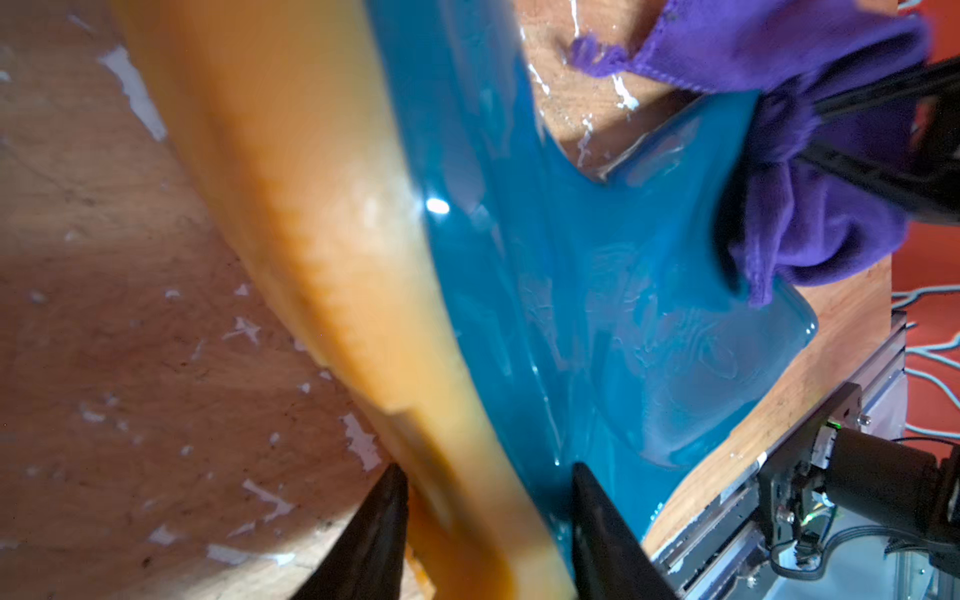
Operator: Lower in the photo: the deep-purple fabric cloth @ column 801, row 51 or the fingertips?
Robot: In the photo, the fingertips appear lower than the deep-purple fabric cloth @ column 801, row 51.
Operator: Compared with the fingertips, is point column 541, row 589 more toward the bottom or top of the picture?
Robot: Point column 541, row 589 is closer to the bottom edge than the fingertips.
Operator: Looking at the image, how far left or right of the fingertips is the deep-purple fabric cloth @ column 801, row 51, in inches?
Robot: Estimate: 5.2 in right.
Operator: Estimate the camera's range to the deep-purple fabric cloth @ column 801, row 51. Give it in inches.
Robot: Estimated at 5.5 in.
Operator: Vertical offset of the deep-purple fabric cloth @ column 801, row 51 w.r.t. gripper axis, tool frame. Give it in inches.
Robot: I'd say 4.3 in up.
